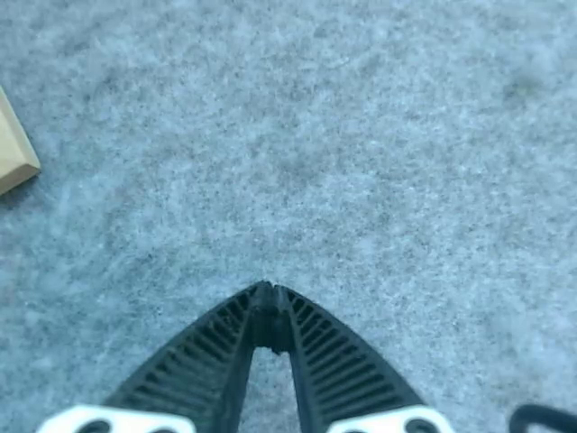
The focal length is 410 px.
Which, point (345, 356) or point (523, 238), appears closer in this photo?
point (345, 356)

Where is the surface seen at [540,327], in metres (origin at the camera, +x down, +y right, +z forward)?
(0.035, 0.076, 0.129)

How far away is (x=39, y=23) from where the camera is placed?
153 millimetres

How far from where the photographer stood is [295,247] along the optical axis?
0.449ft

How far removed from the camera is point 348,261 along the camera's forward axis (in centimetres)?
13.6

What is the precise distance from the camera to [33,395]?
0.132 m

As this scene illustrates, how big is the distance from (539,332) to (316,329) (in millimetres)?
76

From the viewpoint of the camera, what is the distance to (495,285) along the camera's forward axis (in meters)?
0.132

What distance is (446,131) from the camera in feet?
0.459

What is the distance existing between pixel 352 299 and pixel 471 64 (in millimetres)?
92

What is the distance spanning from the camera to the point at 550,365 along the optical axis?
127 mm

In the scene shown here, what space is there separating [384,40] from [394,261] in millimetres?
78

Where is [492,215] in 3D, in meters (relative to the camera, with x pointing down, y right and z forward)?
(-0.001, 0.064, 0.135)

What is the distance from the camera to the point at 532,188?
136 mm

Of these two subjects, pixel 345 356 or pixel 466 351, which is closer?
pixel 345 356

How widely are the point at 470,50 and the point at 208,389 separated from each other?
0.447 ft

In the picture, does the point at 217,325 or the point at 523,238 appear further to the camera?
the point at 523,238

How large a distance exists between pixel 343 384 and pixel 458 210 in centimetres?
7.6

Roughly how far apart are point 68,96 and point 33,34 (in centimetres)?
3.0

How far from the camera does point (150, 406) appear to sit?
0.080 meters

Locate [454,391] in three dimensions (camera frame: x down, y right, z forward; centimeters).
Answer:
(5.4, 4.8, 12.7)
